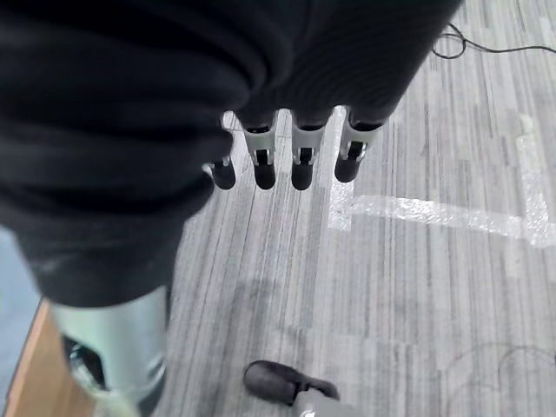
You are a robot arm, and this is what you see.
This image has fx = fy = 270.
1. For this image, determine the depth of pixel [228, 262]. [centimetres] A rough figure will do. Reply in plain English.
The camera is 64cm from pixel [228, 262].
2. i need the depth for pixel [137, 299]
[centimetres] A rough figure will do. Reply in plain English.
The depth is 7cm.
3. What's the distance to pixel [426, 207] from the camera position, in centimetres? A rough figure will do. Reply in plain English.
Pixel [426, 207] sits about 68cm away.
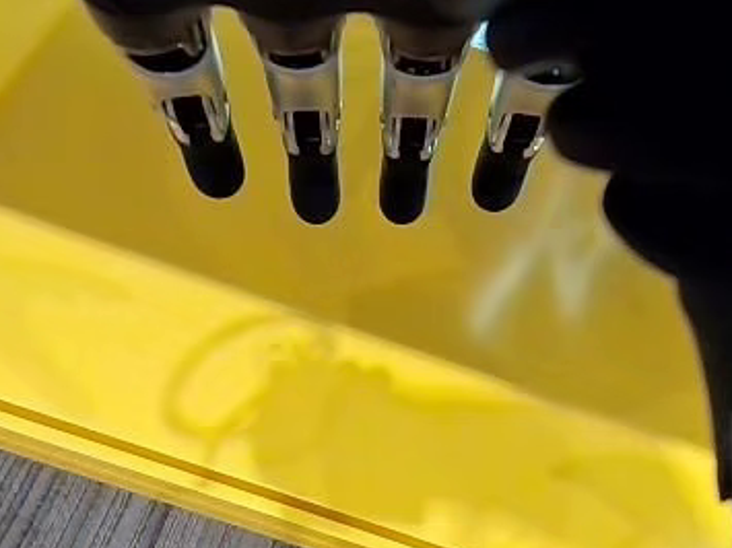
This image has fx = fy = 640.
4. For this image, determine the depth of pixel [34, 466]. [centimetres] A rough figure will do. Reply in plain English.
The camera is 53cm from pixel [34, 466].
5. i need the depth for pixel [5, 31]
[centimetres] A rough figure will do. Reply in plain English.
The depth is 52cm.
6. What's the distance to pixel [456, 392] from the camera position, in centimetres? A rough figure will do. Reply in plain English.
Pixel [456, 392] sits about 42cm away.
